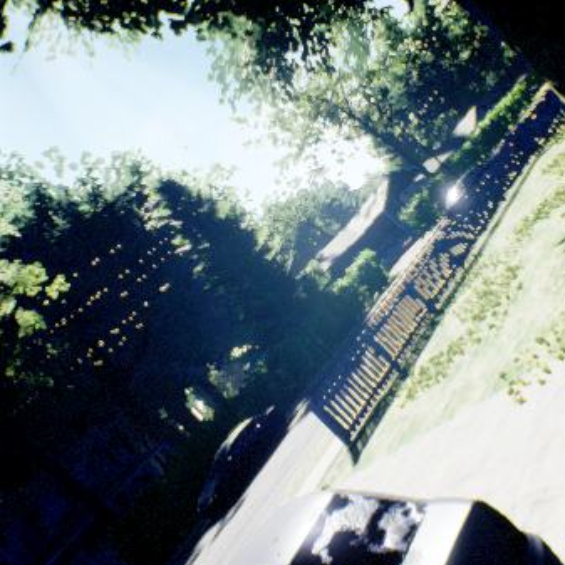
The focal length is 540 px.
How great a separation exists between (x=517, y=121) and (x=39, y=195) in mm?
50897

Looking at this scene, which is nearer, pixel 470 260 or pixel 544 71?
pixel 544 71

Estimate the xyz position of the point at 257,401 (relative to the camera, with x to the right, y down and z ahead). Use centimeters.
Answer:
(-123, 619, 3007)

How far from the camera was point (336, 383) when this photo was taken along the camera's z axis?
12.8 metres

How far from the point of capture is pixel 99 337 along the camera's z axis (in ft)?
211

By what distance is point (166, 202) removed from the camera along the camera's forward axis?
134 ft

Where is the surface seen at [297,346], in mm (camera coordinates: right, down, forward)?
(996, 3568, 32309)

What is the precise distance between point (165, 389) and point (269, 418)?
152 feet

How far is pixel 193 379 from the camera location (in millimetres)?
67244

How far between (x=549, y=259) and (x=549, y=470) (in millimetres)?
5682

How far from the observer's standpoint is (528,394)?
6394 millimetres

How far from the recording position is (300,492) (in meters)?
12.6

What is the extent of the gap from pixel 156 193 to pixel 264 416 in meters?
21.2

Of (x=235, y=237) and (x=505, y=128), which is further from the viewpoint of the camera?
(x=505, y=128)

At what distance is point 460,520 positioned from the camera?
315cm

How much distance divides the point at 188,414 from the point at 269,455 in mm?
51450

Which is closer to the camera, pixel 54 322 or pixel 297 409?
pixel 297 409

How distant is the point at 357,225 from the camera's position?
58.8m

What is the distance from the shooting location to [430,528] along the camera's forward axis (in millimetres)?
3322

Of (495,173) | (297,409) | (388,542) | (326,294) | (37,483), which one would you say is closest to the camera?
(388,542)

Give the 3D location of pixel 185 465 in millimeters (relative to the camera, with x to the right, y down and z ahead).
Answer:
(-4371, 8243, 26565)

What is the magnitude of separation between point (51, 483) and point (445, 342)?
38.7 meters

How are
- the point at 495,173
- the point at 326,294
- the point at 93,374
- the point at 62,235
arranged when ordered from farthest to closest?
the point at 93,374, the point at 62,235, the point at 326,294, the point at 495,173
